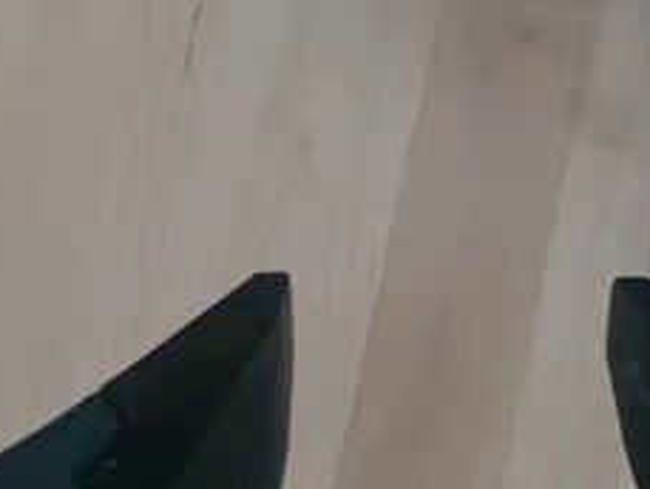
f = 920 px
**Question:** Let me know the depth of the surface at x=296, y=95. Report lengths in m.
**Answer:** About 0.28 meters.

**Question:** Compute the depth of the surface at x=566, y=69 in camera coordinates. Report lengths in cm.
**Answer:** About 28 centimeters.

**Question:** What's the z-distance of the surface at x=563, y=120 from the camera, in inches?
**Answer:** About 11 inches.

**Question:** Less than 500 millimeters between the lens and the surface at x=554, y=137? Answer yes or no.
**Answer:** Yes.

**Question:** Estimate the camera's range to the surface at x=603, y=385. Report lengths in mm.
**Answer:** About 269 millimeters.

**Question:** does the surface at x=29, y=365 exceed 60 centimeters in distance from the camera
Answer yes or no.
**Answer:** No.

